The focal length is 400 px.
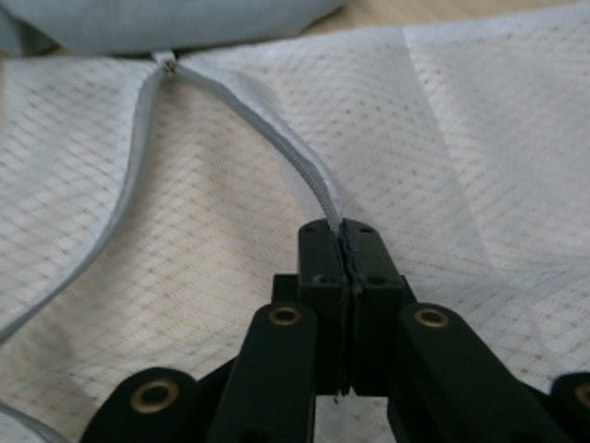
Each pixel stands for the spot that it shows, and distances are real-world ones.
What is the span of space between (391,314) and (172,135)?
0.434 feet

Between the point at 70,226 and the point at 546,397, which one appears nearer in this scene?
the point at 546,397

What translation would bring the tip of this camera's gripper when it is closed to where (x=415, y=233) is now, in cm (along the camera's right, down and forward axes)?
(3.9, -0.2, 4.5)

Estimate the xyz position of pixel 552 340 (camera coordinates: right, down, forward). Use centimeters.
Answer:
(9.2, 4.2, 14.2)

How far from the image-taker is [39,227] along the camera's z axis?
0.505 ft

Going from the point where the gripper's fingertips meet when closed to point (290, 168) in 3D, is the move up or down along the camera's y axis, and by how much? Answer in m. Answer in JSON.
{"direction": "up", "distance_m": 0.028}

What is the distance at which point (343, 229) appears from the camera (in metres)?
0.111

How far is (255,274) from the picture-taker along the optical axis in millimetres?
146

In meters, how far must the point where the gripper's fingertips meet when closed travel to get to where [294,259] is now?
0.040

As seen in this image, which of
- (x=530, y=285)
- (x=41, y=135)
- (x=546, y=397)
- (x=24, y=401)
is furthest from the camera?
(x=41, y=135)

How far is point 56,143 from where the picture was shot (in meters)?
0.169

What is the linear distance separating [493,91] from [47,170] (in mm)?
198

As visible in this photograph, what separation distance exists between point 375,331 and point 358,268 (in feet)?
0.042

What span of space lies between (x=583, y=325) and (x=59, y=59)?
244 mm

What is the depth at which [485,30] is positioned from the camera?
0.655ft

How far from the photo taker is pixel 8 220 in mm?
154

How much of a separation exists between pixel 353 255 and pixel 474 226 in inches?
3.61

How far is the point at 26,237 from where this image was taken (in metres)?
0.152

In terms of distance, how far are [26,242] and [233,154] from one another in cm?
8.6

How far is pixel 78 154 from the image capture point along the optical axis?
0.164 meters

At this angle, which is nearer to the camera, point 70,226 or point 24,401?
point 24,401

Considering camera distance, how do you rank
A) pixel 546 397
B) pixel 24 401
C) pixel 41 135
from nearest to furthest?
pixel 546 397, pixel 24 401, pixel 41 135

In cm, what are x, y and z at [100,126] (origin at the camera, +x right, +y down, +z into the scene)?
(-8.2, -4.0, 16.8)

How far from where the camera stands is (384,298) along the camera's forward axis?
0.075m

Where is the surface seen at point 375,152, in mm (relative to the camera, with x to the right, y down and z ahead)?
(34, -29, 171)

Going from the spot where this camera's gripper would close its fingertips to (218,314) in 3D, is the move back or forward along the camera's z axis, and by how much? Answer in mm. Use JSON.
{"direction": "forward", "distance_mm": 29}

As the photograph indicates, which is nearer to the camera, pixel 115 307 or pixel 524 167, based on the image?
pixel 115 307
